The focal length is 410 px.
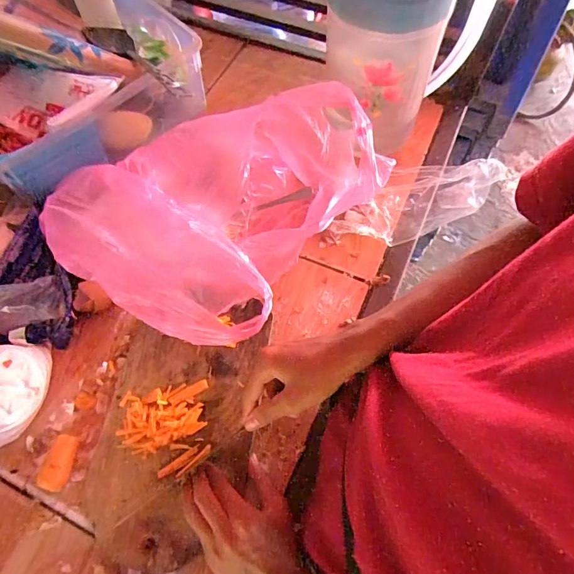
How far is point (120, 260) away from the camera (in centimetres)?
41.3

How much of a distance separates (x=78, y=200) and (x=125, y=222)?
0.230ft

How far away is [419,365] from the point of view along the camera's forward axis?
0.306m

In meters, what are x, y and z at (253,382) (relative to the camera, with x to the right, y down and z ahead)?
(-0.034, 0.097, 0.417)

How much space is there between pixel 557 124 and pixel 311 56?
1.866 metres

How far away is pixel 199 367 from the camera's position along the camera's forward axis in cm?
49.7

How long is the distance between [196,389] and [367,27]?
46.2cm

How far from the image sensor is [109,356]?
52.1 centimetres

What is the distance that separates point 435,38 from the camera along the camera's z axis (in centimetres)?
50.1

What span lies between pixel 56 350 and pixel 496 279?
0.503 m

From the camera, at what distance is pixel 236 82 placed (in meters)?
0.753

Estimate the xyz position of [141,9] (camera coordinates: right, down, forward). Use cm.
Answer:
(-23.3, -44.5, 66.4)

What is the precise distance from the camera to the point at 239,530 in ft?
1.231

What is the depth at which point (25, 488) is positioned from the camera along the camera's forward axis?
1.486ft

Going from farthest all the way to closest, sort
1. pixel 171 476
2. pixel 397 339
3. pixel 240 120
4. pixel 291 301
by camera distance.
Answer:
pixel 291 301 > pixel 240 120 > pixel 171 476 > pixel 397 339

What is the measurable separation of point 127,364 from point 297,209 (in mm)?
310

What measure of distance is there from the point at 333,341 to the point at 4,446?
1.305 feet

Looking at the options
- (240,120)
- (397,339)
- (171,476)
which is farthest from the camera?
(240,120)

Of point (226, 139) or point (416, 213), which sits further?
point (416, 213)

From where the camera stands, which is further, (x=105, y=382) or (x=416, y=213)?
(x=416, y=213)

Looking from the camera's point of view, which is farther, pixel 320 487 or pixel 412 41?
pixel 412 41

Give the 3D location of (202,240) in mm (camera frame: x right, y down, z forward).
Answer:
(-84, -46, 411)

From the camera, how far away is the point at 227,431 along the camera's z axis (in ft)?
1.518
